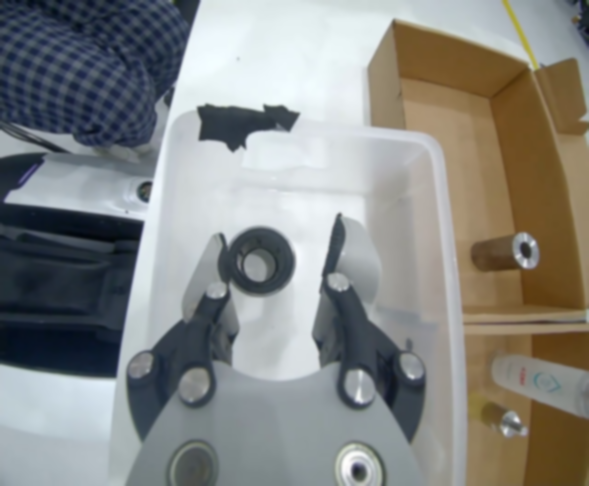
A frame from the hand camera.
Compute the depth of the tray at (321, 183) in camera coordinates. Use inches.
9.2

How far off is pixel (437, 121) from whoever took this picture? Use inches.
11.3

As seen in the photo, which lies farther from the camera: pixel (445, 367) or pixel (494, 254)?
pixel (494, 254)

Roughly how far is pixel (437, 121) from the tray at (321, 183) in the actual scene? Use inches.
8.1

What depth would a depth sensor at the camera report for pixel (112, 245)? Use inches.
21.0

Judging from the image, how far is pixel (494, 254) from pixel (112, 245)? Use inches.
28.7

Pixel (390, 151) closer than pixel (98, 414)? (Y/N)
Y

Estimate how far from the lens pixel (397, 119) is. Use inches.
8.3

